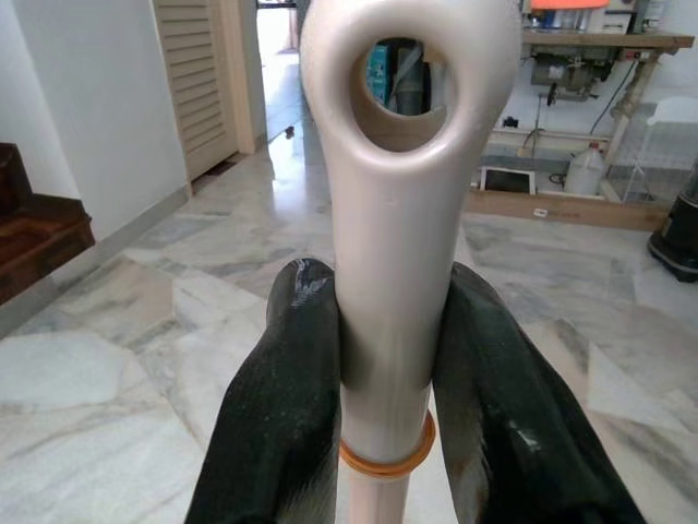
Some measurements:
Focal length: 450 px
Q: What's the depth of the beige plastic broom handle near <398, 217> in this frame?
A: approx. 6.6 centimetres
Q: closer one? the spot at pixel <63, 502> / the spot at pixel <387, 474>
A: the spot at pixel <387, 474>
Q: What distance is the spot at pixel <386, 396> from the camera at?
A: approx. 9.0 centimetres
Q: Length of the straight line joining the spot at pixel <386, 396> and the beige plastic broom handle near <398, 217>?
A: approx. 4.1 centimetres
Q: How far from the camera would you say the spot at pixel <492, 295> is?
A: approx. 8.9 centimetres
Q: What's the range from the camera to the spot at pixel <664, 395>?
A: approx. 105.9 centimetres
